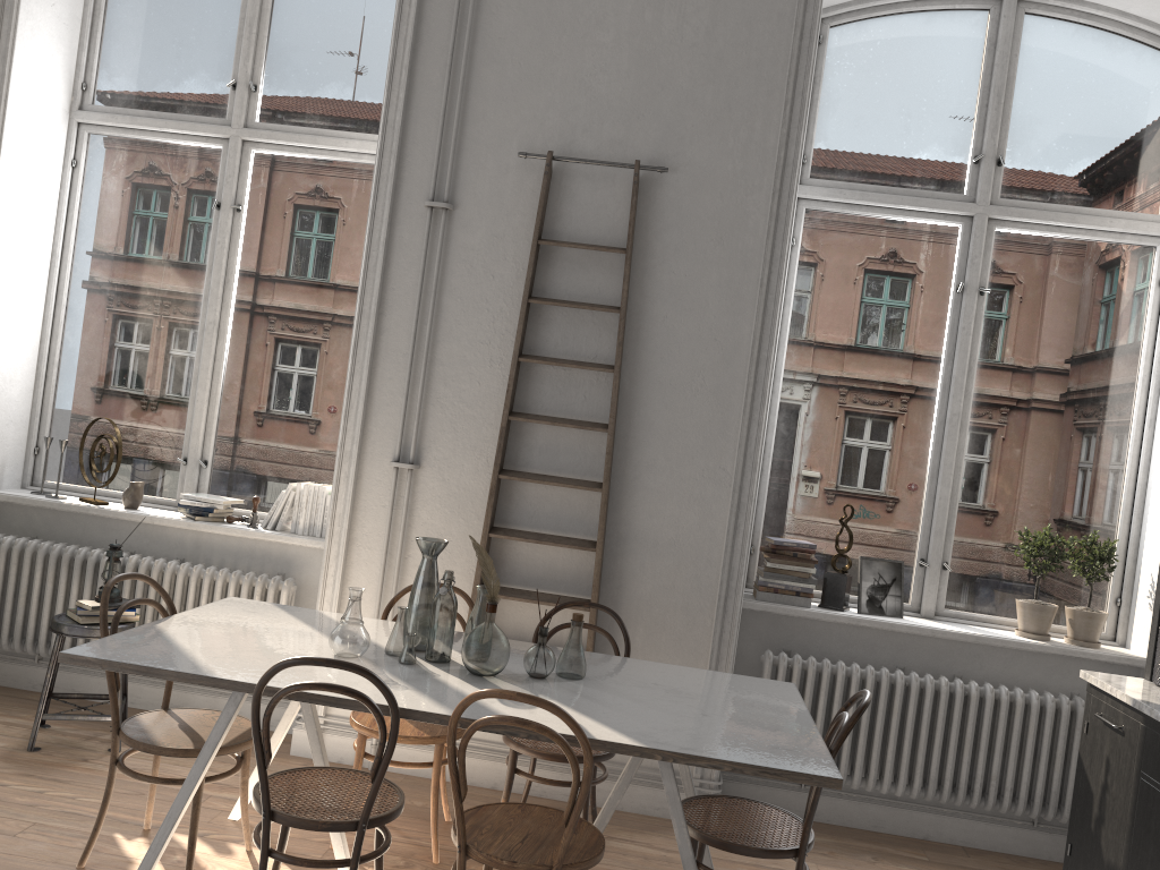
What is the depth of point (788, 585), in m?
4.620
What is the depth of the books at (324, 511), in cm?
486.9
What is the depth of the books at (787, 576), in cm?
464.8
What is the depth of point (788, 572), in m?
4.631
